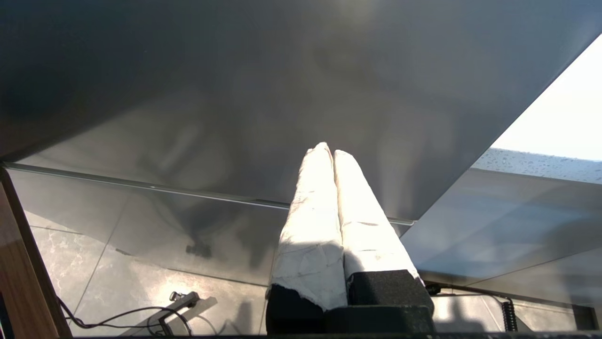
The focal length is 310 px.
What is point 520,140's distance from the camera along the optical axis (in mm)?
302

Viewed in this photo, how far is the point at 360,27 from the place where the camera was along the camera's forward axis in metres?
0.139

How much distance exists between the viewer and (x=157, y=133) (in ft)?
0.744

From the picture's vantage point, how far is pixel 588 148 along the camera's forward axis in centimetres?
29.8

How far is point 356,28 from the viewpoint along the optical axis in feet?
0.457

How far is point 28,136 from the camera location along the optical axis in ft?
0.847
